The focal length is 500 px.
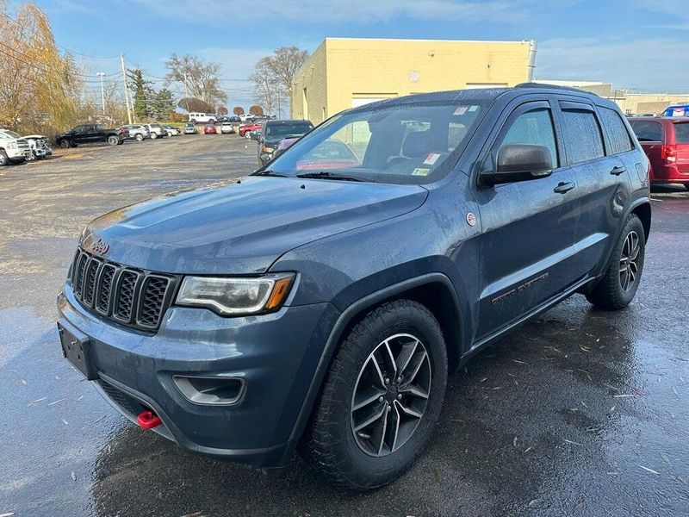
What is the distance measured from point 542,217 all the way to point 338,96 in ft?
75.4

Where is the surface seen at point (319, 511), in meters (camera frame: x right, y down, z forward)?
(-0.11, 1.15, 2.28)

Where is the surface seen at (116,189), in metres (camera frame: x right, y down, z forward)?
(-6.81, -2.07, 14.98)

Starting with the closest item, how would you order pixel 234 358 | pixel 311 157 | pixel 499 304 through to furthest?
pixel 234 358
pixel 499 304
pixel 311 157

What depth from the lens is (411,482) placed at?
8.11 ft

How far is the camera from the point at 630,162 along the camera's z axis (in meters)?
4.35

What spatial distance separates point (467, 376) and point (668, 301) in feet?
8.98

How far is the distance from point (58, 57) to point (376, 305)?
41488 mm

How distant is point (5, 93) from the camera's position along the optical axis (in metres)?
32.8

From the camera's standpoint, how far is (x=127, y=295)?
83.4 inches

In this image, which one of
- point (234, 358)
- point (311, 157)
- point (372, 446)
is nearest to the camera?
point (234, 358)

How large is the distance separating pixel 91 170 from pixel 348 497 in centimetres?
2340

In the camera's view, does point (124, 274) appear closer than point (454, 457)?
Yes

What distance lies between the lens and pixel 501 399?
322 centimetres

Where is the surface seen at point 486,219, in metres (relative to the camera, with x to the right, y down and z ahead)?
(0.77, -0.21, 2.71)

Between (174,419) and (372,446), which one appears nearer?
(174,419)

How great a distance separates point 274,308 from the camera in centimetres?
189

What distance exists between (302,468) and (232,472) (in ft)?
1.17

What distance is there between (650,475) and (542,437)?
1.73 ft

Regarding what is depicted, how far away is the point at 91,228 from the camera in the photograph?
2.60 m

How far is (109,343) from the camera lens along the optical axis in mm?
2070

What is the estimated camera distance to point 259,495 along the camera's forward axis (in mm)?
2385

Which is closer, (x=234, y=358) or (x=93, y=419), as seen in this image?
(x=234, y=358)
